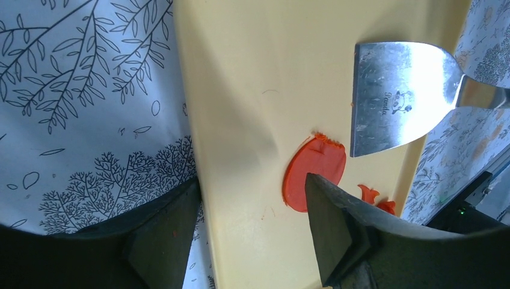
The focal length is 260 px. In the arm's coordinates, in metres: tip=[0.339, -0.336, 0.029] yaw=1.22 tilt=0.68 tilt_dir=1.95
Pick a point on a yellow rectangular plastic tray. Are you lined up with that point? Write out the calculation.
Yellow rectangular plastic tray: pixel (266, 49)
Going straight down, the gripper lands at: (240, 168)
Offset right in the image ≈ 0.016 m
Offset up in the image ≈ 0.069 m
Image right, in the arm's axes = (cos(yaw), sin(yaw)) = (cos(1.22), sin(1.22)) = (0.344, 0.939)
Image up, in the arm's axes = (-sin(yaw), cos(yaw)) = (-0.939, 0.344)
Move = offset right * image right + offset up * image up = 0.016 * (0.344, 0.939) + 0.069 * (-0.939, 0.344) = (-0.059, 0.039) m
New position = tip + move = (0.339, -0.336) + (-0.059, 0.039) = (0.280, -0.297) m
Length of the move = sqrt((-0.059)^2 + 0.039^2) = 0.071 m
Lined up (within 0.02 m)? 0.071 >= 0.02, so no
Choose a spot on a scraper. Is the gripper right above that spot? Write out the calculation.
Scraper: pixel (413, 84)
Going straight down, the gripper lands at: (240, 168)
Offset right in the image ≈ 0.125 m
Offset up in the image ≈ 0.043 m
Image right, in the arm's axes = (cos(yaw), sin(yaw)) = (cos(1.22), sin(1.22)) = (0.344, 0.939)
Image up, in the arm's axes = (-sin(yaw), cos(yaw)) = (-0.939, 0.344)
Move = offset right * image right + offset up * image up = 0.125 * (0.344, 0.939) + 0.043 * (-0.939, 0.344) = (0.003, 0.132) m
New position = tip + move = (0.339, -0.336) + (0.003, 0.132) = (0.342, -0.204) m
Length of the move = sqrt(0.003^2 + 0.132^2) = 0.132 m
Lined up (within 0.02 m)? 0.132 >= 0.02, so no
